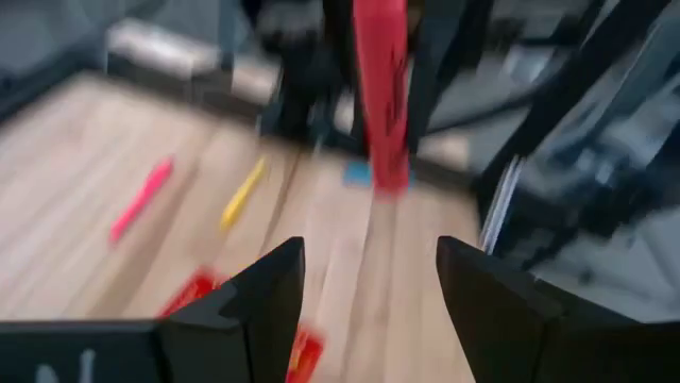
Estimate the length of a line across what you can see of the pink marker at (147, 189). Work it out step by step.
Actual size: about 14.2 cm
Edges: (109, 239), (172, 159)
Apparent size = sqrt((172 - 109)^2 + (239 - 159)^2) = 102 px
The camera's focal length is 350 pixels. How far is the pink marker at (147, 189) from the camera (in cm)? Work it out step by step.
Depth = focal length * actual size / apparent size = 350 * 14.2 / 102 = 48.7 cm
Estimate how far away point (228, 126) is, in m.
0.59
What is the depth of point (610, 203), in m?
0.61
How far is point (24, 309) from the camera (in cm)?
34.1
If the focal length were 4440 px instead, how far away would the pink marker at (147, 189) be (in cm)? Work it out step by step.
Depth = focal length * actual size / apparent size = 4440 * 14.2 / 102 = 618.1 cm
